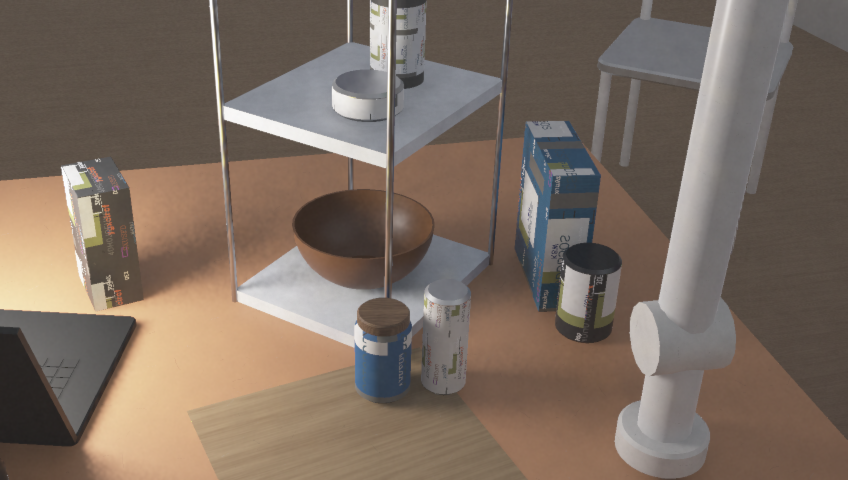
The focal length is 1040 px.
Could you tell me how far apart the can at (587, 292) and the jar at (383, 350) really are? 0.28 m
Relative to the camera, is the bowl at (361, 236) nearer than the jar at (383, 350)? no
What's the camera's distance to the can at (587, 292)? 1.28 m
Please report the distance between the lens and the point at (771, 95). 2.51 m
